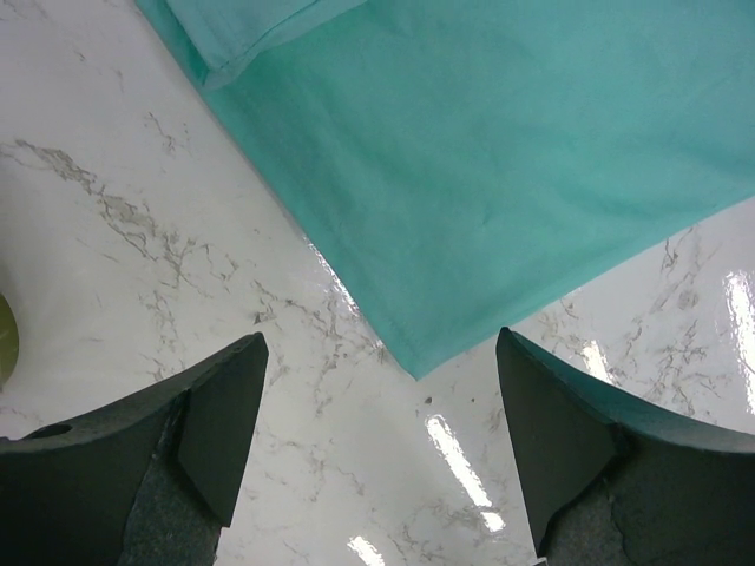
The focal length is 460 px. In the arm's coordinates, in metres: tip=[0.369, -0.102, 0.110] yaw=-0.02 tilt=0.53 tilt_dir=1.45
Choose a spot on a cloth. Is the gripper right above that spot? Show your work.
Cloth: pixel (473, 153)
Where the gripper would land: (370, 256)
Gap right in the image ≈ 0.051 m
Gap up in the image ≈ 0.051 m
Image right, in the arm's axes = (cos(yaw), sin(yaw)) = (cos(-0.02), sin(-0.02)) = (1.000, -0.020)
Image up, in the arm's axes = (-sin(yaw), cos(yaw)) = (0.020, 1.000)
Move = gap right * image right + gap up * image up = 0.051 * (1.000, -0.020) + 0.051 * (0.020, 1.000) = (0.052, 0.050) m
New position = tip + move = (0.369, -0.102) + (0.052, 0.050) = (0.421, -0.052) m
Distance to move = sqrt(0.052^2 + 0.050^2) = 0.072 m
Lined up (within 0.02 m)? 0.072 >= 0.02, so no
